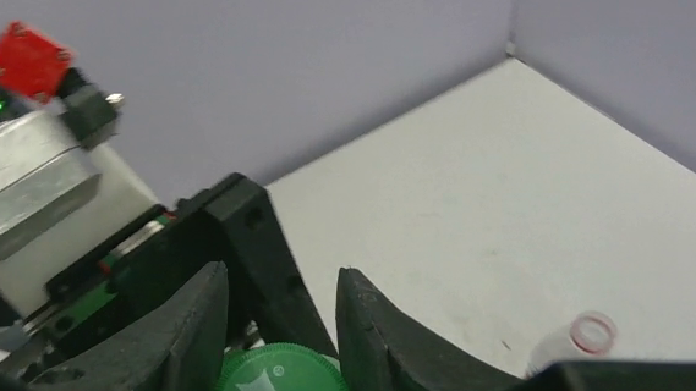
Operator: The bottle at column 582, row 341 would vanish from the frame earliest under a pan in which direction, left or right? Return JSON.
Robot: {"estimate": "left"}
Operator: Suppose the robot wants the bottle at column 582, row 341 to leave its view as fast as possible. Should it rotate the camera right or left? Return JSON.
Robot: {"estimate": "left"}
